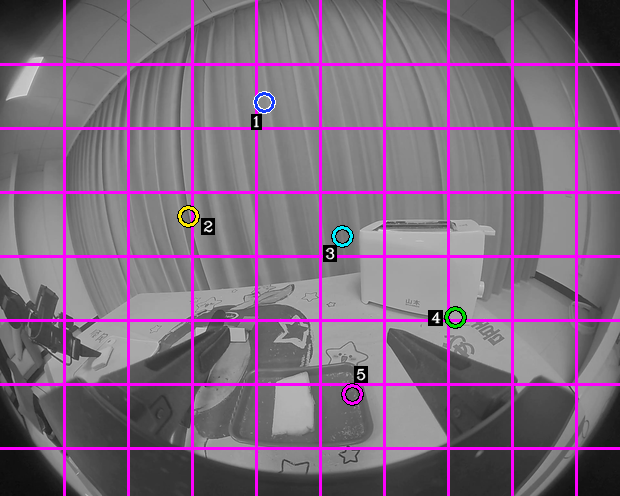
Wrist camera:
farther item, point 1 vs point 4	point 1
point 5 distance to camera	16 cm
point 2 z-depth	97 cm
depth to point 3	98 cm
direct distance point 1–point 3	94 cm
